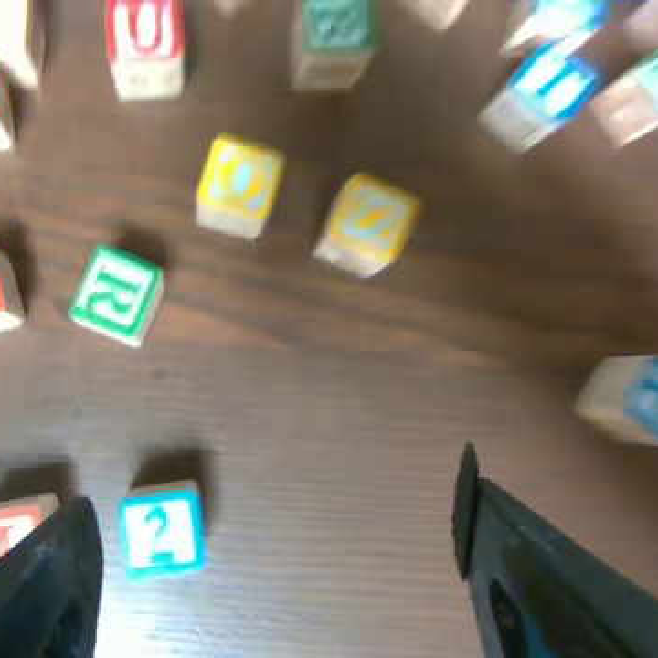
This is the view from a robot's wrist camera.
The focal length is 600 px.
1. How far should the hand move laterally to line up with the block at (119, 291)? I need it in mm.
58 mm to the left.
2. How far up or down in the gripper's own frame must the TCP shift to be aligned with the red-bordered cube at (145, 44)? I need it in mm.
76 mm up.
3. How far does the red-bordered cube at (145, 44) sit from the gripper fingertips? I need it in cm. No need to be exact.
About 22 cm.
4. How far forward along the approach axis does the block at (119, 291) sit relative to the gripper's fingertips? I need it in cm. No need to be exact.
About 14 cm.
